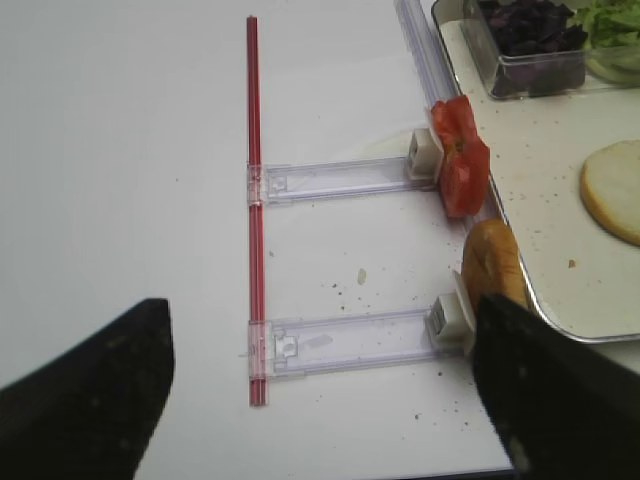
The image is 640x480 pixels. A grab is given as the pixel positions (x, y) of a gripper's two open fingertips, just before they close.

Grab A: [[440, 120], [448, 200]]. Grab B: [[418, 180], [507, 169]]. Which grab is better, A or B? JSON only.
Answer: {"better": "B", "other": "too_narrow"}

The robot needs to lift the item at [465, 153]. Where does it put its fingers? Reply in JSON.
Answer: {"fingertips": [[395, 163], [493, 145]]}

